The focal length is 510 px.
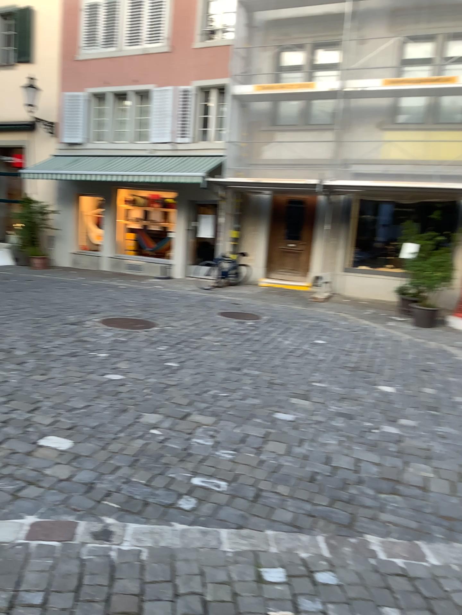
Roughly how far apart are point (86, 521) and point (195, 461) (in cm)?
82

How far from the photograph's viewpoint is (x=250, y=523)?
241cm

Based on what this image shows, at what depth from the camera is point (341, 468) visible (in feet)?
10.1

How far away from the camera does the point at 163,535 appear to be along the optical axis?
7.36 ft

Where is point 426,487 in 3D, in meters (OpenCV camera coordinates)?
(1.13, 1.08, 2.94)

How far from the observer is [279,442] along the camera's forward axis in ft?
11.1

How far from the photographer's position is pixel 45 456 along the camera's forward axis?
2.87 m

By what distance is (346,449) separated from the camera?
3357 millimetres

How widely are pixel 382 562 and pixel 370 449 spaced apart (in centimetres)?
122

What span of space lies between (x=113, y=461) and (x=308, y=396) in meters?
2.03

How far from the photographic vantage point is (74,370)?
4.49 metres

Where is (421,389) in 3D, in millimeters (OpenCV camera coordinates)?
(1853, 860, 4949)

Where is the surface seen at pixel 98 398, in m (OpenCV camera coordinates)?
(-0.99, 0.74, 3.84)

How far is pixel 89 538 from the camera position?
2.17 m

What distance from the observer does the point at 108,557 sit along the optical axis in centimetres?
205

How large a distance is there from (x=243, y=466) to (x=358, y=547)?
33.7 inches
